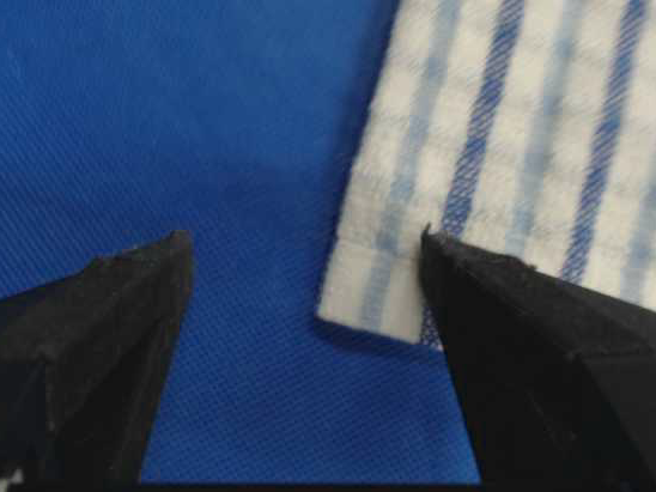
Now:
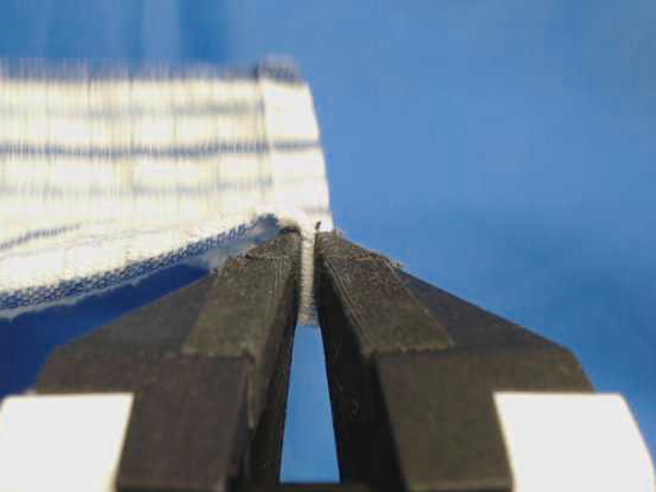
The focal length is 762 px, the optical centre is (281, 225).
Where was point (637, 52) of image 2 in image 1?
out of view
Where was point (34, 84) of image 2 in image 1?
out of view
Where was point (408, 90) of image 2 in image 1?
out of view
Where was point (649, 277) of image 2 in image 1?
out of view
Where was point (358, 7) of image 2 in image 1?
out of view
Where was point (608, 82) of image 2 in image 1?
out of view
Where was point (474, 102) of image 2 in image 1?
out of view
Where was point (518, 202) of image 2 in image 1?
out of view
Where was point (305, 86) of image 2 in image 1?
out of view
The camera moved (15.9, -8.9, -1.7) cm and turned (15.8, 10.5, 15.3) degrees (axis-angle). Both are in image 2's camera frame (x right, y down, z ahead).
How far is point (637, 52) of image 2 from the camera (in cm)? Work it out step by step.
Match in image 1: out of view, so can't triangulate
Depth ~ 31.5 cm
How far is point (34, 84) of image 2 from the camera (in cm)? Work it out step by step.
Match in image 1: out of view, so can't triangulate
Depth ~ 26.2 cm
